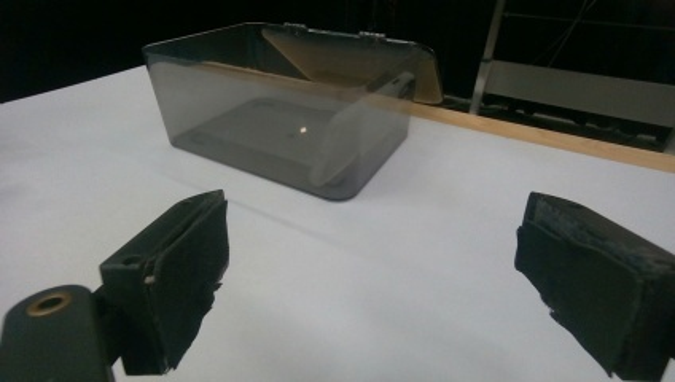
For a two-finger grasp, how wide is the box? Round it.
25 cm.

